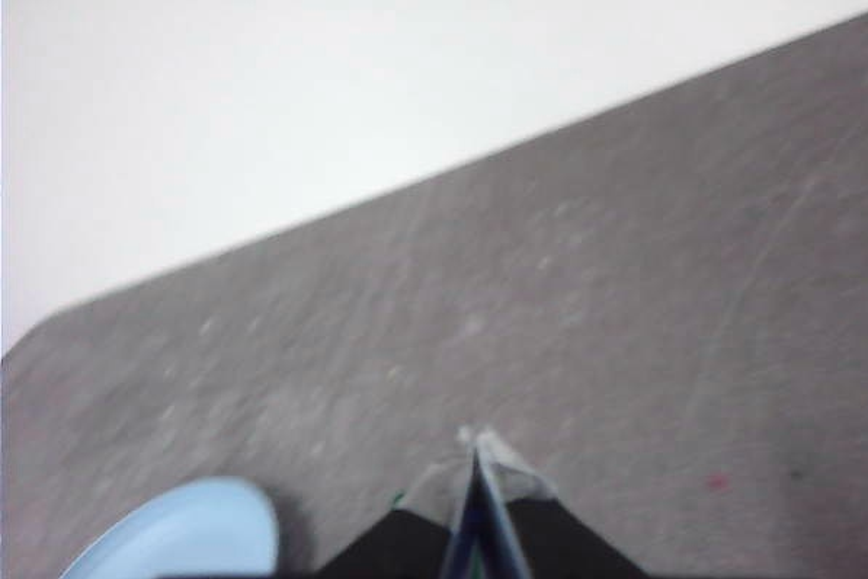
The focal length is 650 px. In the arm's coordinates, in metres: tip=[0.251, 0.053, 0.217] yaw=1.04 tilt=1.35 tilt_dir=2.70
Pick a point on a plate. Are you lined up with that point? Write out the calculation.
Plate: at (162, 559)
Spot straight below the gripper: below the picture
Offset right in the picture ≈ -0.311 m
Offset up in the picture ≈ 0.188 m
Picture right, in the arm's axes = (cos(yaw), sin(yaw)) = (cos(1.04), sin(1.04)) = (0.506, 0.862)
Picture up, in the arm's axes = (-sin(yaw), cos(yaw)) = (-0.862, 0.506)
Move = offset right · picture right + offset up · picture up = -0.311 · (0.506, 0.862) + 0.188 · (-0.862, 0.506) = (-0.319, -0.173) m
Goal = tip + move = (0.251, 0.053) + (-0.319, -0.173) = (-0.068, -0.120) m
Length of the move = √((-0.319)² + (-0.173)²) = 0.363 m
Lined up (within 0.02 m)? 0.363 ≥ 0.02, so no
